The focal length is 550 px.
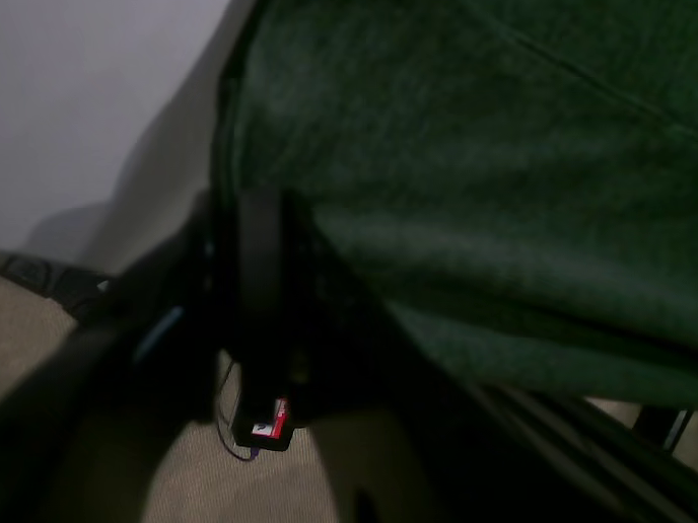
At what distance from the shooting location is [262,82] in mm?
129

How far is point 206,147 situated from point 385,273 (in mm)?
57

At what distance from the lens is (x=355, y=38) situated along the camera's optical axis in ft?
0.441

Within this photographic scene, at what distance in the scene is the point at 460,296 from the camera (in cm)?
16.6

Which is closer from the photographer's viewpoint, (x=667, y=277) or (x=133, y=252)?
(x=133, y=252)

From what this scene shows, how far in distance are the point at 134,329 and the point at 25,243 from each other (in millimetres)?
75

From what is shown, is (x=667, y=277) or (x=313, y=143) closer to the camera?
(x=313, y=143)

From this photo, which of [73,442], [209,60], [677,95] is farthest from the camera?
[677,95]

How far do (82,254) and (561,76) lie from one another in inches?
5.35

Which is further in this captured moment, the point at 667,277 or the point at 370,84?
the point at 667,277

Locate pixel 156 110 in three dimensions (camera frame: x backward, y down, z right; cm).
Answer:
(-12.9, -3.7, -4.7)

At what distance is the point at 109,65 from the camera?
123 mm

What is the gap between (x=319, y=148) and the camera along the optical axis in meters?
0.137

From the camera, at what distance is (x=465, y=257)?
159 mm

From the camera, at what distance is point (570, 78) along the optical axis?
0.529 feet

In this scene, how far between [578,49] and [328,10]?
0.236ft

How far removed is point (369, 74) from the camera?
0.453ft

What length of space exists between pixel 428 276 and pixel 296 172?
0.048 m

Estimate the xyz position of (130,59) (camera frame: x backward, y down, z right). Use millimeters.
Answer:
(-124, -49, -52)

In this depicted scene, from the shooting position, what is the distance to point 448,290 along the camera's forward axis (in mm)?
163

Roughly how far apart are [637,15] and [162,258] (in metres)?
0.149

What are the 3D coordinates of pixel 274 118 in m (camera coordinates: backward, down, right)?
(-0.131, -0.034, -0.018)

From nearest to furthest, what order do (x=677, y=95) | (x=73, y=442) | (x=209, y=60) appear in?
(x=73, y=442)
(x=209, y=60)
(x=677, y=95)
